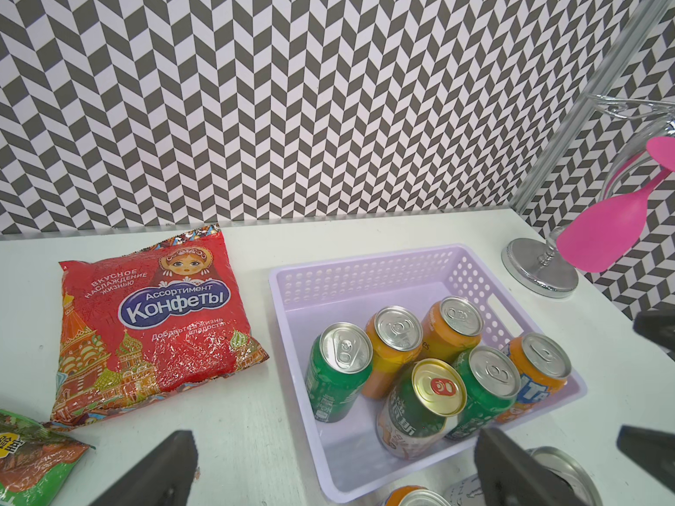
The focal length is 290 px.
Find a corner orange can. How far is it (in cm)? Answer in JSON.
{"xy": [536, 353], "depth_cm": 33.1}
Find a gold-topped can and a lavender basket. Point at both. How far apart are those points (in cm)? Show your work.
Gold-topped can: pixel (428, 395), depth ≈ 28.5 cm
Lavender basket: pixel (329, 292), depth ≈ 46.7 cm
Offset in the image plane ≈ 11.9 cm
Depth offset = 46.7 - 28.5 = 18.2 cm
Straight-line distance = sqrt(offset in the image plane^2 + depth offset^2) = sqrt(11.9^2 + 18.2^2) = 21.7 cm
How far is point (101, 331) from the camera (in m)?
0.330
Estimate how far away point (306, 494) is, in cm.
30.6
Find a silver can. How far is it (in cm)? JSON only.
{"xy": [463, 494], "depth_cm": 29.8}
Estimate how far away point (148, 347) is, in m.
0.329
